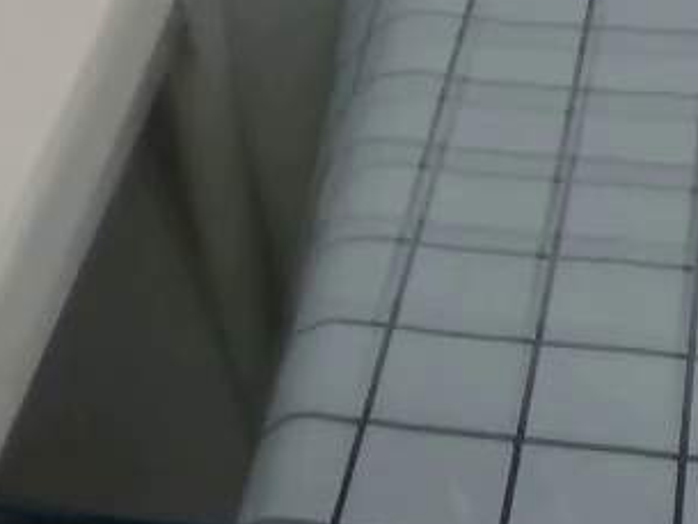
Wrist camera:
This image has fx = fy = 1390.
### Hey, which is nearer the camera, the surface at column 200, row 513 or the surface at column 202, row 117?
The surface at column 202, row 117

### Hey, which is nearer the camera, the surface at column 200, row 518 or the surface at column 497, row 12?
The surface at column 497, row 12

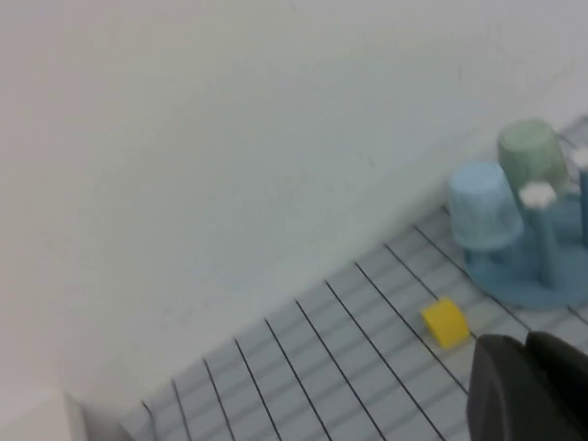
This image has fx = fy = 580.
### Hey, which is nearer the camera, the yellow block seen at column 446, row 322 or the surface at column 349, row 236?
The yellow block seen at column 446, row 322

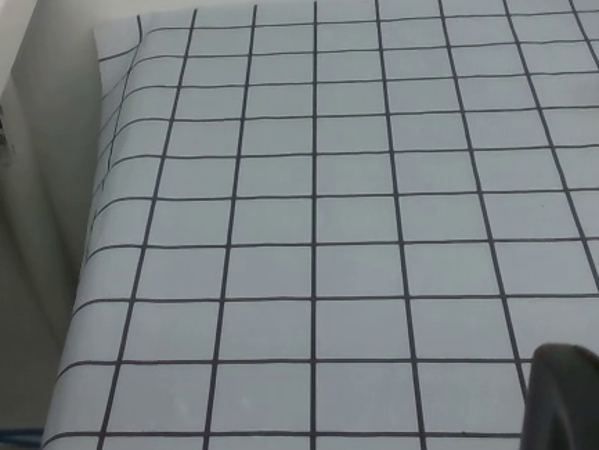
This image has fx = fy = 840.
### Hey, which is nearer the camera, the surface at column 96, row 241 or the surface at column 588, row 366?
The surface at column 588, row 366

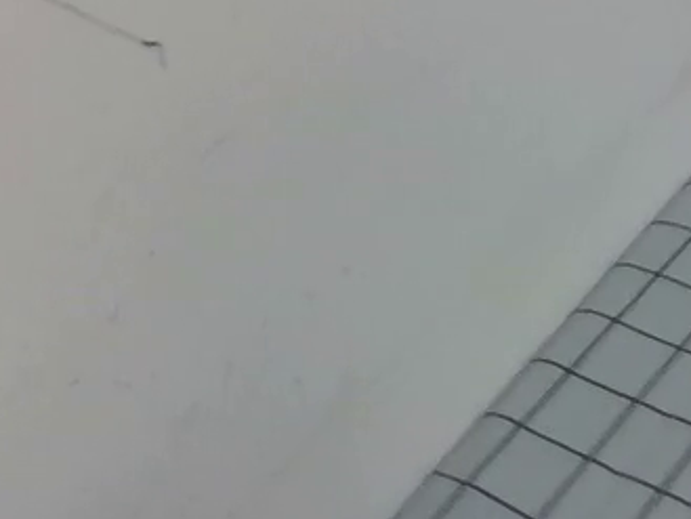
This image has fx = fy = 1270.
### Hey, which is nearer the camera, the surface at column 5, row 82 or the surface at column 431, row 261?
The surface at column 5, row 82

